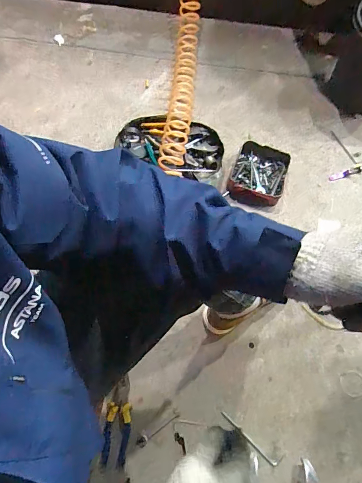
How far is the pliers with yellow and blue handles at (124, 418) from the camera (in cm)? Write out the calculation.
Edge pixels: (127, 374), (117, 469)
Physical size ≈ 22.0 cm
Size in pixels = sqrt((127 - 117)^2 + (469 - 374)^2) = 96 px
Focal length ≈ 340 px
Depth = focal length * physical size / size in pixels = 340 * 22.0 / 96 = 77.9 cm
